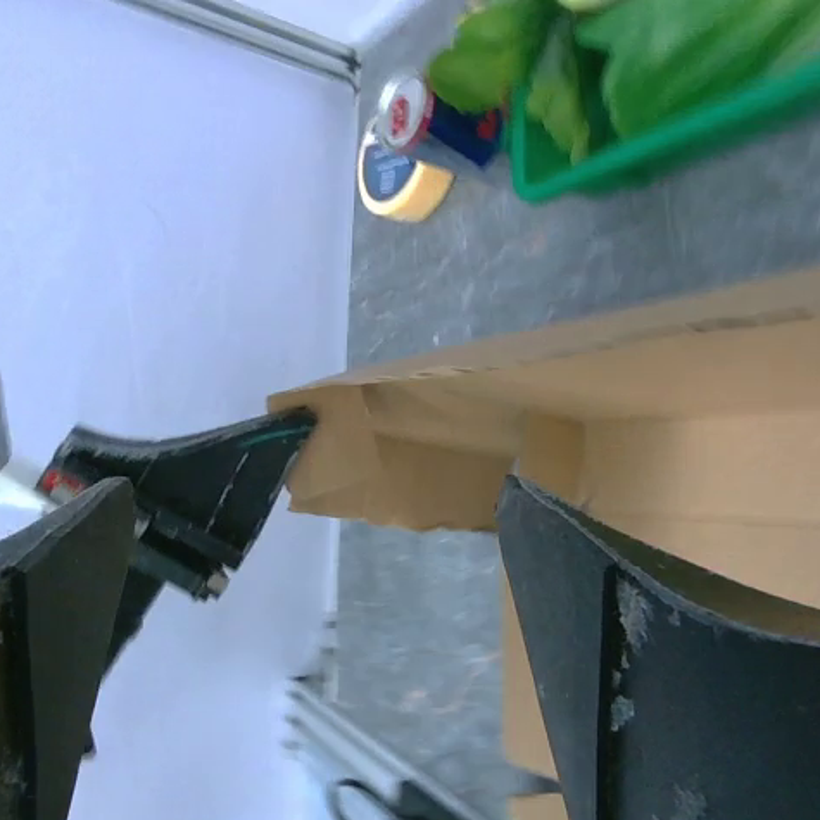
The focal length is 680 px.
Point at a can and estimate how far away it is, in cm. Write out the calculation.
Location: (416, 121)
Edges: (379, 102), (501, 147)
Size in the image = √((501 - 379)² + (147 - 102)²) = 130 px
True size ≈ 8.6 cm
Depth = focal length × true size / size in the image = 680 × 8.6 / 130 = 45.0 cm
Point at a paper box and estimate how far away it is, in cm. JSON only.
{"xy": [708, 423], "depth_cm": 38.2}
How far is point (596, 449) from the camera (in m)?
0.447
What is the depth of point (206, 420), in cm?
72.3
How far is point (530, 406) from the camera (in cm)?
41.7
